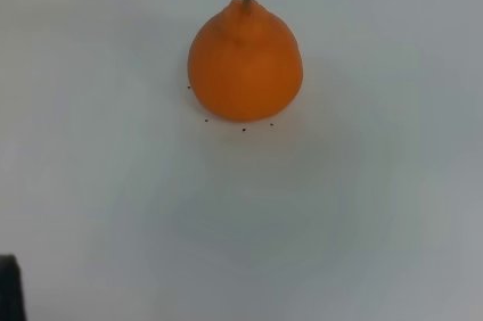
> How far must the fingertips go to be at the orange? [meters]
0.329 meters
